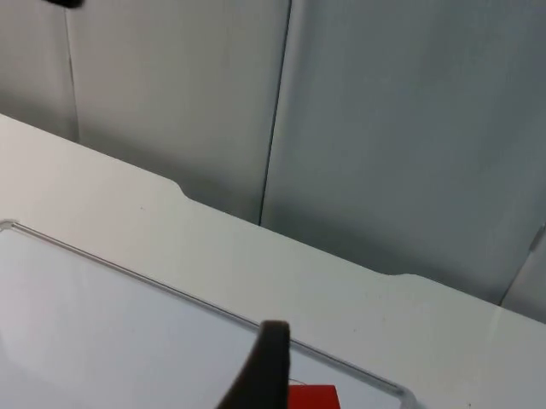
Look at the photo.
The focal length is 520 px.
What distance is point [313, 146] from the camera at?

30.4 inches

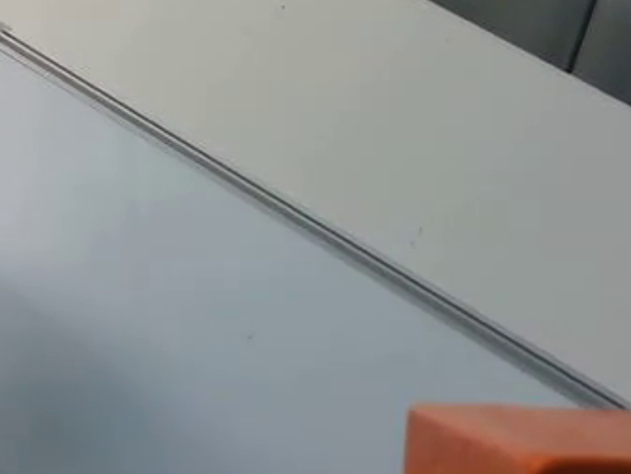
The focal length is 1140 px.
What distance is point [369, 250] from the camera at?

24.2 inches

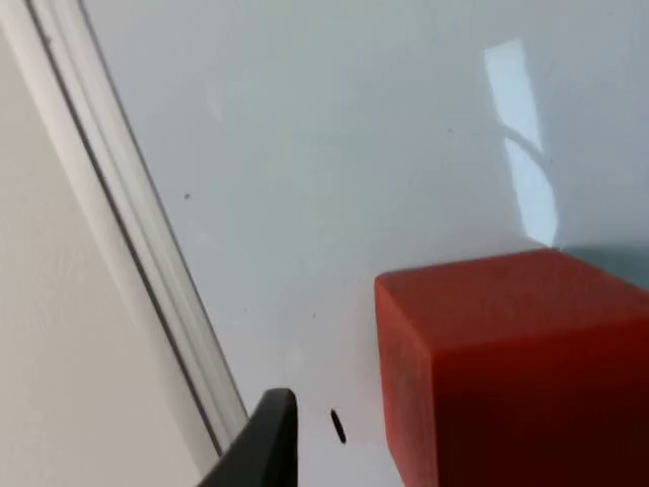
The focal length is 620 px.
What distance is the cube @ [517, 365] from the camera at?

5.1 inches

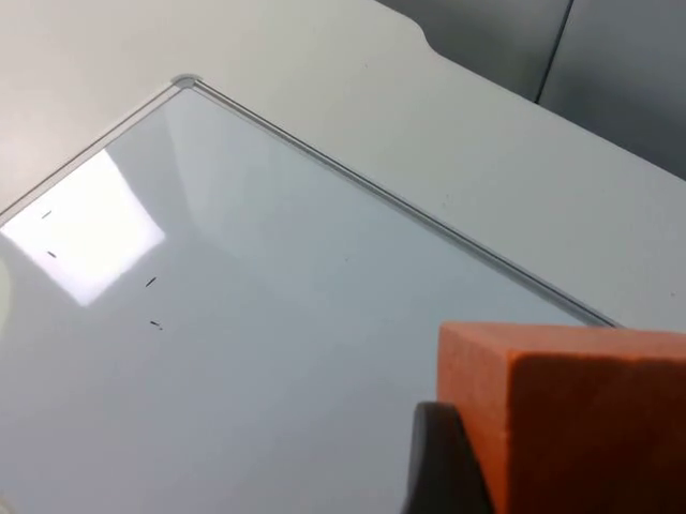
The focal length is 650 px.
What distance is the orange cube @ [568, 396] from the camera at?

3.5 inches

